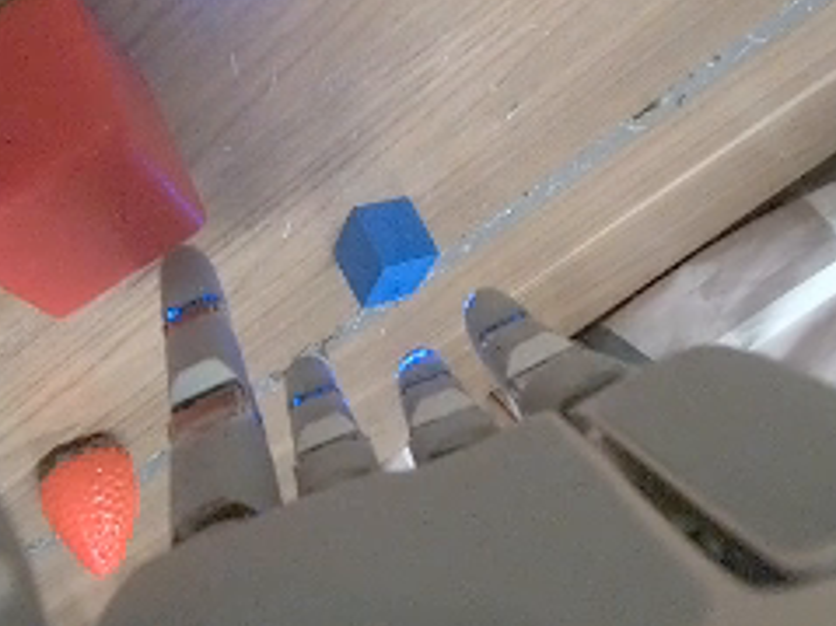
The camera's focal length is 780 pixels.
Q1. Before the grasp: does the small blue cube @ column 390, row 253 fit within a 50 mm grip aperture?
A1. Yes

Q2. How far does the red cube @ column 50, row 152 lie from the point of view of this shot? (Unit: mm) Tell me briefly.
A2. The red cube @ column 50, row 152 sits about 140 mm away.

